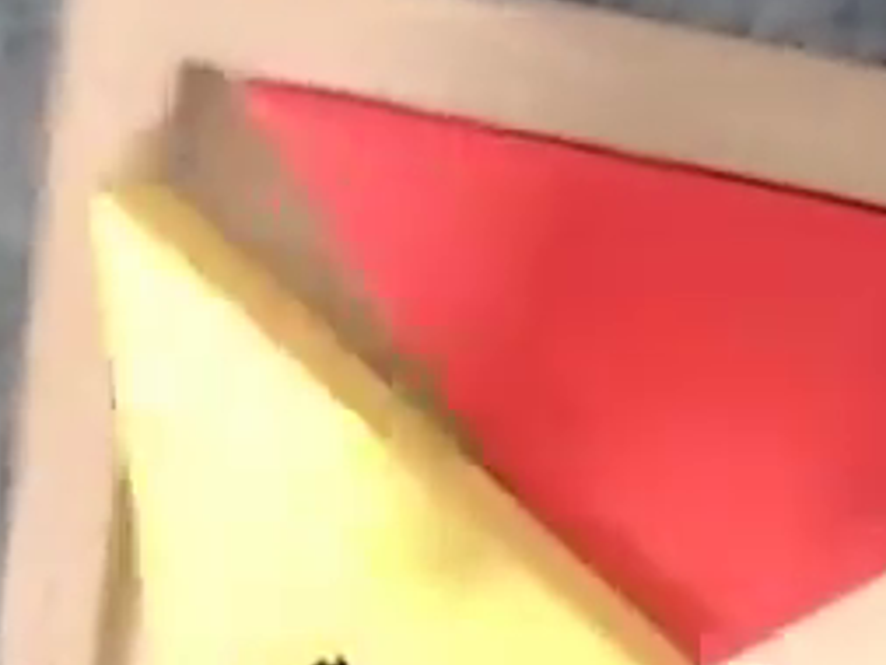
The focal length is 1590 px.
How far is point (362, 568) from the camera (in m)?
0.148
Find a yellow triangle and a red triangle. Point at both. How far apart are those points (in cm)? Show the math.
Yellow triangle: pixel (313, 519), depth ≈ 14.6 cm
Red triangle: pixel (754, 393), depth ≈ 14.0 cm
Offset across the image ≈ 4.1 cm
Depth offset = 14.6 − 14.0 = 0.6 cm
Distance = √(offset across the image² + depth offset²) = √(4.1² + 0.6²) = 4.1 cm
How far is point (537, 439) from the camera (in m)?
0.143
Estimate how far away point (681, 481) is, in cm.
14.4
